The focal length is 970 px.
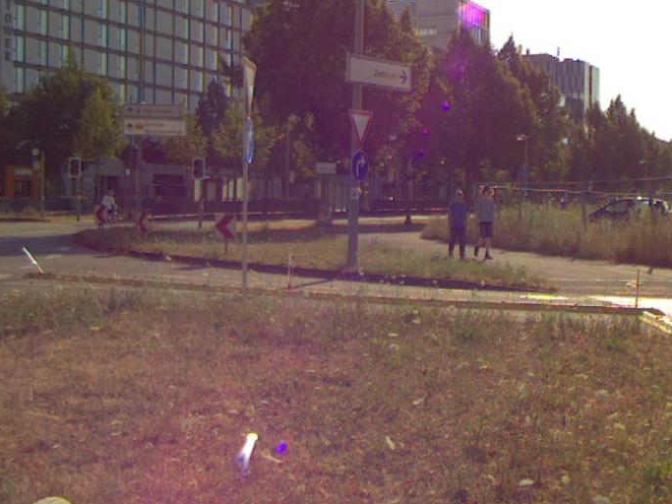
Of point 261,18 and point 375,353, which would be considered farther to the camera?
point 261,18

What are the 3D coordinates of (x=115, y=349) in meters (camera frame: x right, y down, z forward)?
(-1.61, 0.68, 7.28)

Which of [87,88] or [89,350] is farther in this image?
[87,88]

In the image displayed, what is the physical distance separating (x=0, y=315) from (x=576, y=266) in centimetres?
1265

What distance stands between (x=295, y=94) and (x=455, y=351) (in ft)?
124

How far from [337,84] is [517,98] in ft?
72.9

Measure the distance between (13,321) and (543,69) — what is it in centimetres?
6863

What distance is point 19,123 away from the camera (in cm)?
7932

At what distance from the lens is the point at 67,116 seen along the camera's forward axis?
80131mm

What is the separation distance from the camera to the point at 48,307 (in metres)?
8.87

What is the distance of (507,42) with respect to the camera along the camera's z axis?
73.8 metres

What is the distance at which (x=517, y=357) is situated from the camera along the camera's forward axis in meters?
7.48

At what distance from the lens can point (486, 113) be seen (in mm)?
63761

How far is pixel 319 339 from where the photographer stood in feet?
26.7

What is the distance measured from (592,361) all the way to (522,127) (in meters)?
66.0

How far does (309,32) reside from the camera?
44008 mm

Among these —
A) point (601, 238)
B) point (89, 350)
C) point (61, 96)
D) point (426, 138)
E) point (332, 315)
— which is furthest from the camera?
point (61, 96)

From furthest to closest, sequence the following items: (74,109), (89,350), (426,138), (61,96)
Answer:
(61,96) → (74,109) → (426,138) → (89,350)

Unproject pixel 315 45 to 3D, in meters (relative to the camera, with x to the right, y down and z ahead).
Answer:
(-0.93, -9.19, 44.59)

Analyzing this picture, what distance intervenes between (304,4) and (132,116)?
11531 millimetres

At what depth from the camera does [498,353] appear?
7.54m

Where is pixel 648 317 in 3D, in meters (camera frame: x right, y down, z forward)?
(3.56, 0.71, 10.87)

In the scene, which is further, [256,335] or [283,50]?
[283,50]
